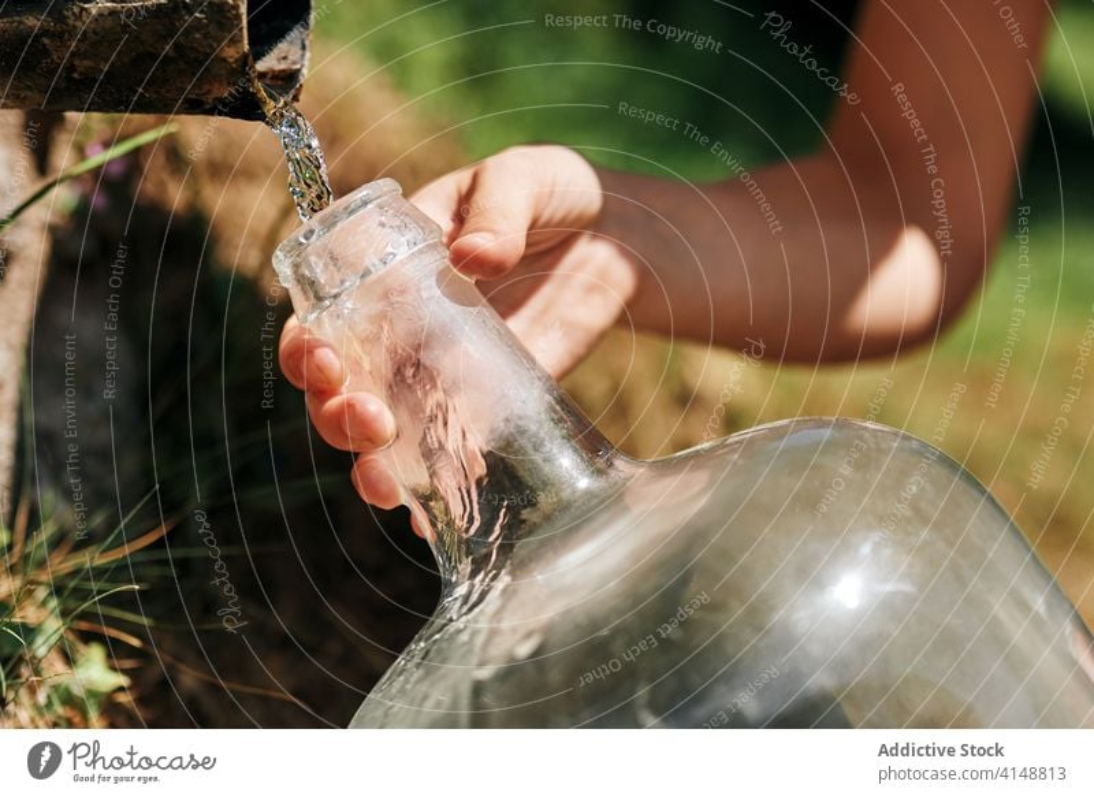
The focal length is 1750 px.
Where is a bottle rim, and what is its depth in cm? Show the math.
Location: (328, 223)
Edge pixels: (274, 266), (390, 178)
Size in pixels = √((390 - 274)² + (266 - 178)²) = 146 px
Actual size ≈ 4.5 cm
Depth = focal length × actual size / size in pixels = 1750 × 4.5 / 146 = 53.9 cm
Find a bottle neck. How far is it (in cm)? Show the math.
Location: (462, 412)
Edge pixels: (328, 259), (542, 532)
Size in pixels = √((542 - 328)² + (532 - 259)²) = 347 px
Actual size ≈ 10.9 cm
Depth = focal length × actual size / size in pixels = 1750 × 10.9 / 347 = 55.0 cm
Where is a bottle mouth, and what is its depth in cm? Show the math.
Location: (350, 245)
Edge pixels: (283, 285), (415, 207)
Size in pixels = √((415 - 283)² + (285 - 207)²) = 153 px
Actual size ≈ 4.7 cm
Depth = focal length × actual size / size in pixels = 1750 × 4.7 / 153 = 53.8 cm
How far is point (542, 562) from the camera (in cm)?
57.1
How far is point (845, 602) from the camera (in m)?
0.56
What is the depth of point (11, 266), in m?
0.75
